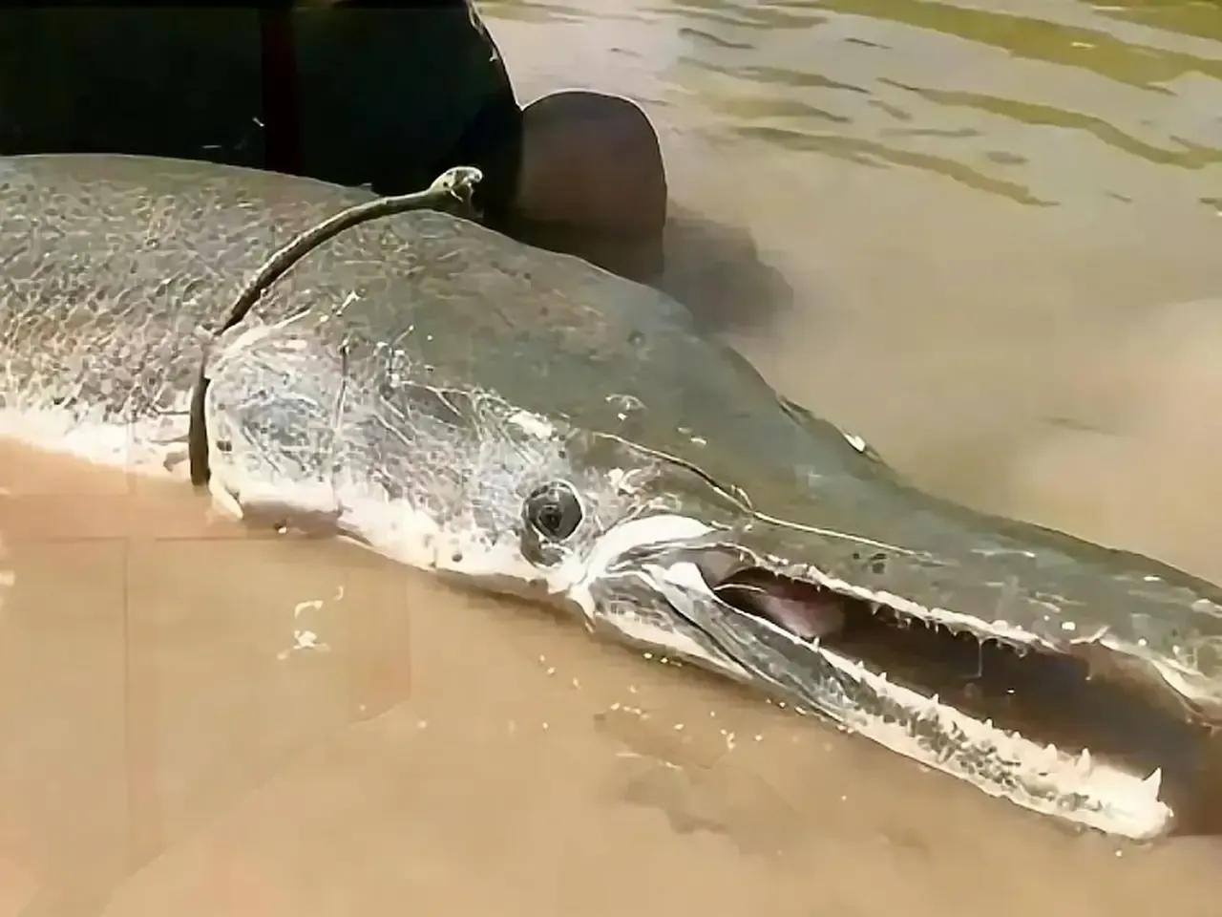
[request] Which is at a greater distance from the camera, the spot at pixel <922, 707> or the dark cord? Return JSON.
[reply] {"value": "dark cord"}
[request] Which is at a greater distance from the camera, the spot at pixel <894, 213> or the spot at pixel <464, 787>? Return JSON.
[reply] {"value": "spot at pixel <894, 213>"}
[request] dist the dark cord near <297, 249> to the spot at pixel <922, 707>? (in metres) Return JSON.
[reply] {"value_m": 0.53}
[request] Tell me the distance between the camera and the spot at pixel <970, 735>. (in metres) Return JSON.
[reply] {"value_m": 1.36}
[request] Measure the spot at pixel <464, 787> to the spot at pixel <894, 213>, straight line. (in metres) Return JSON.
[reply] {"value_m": 0.79}
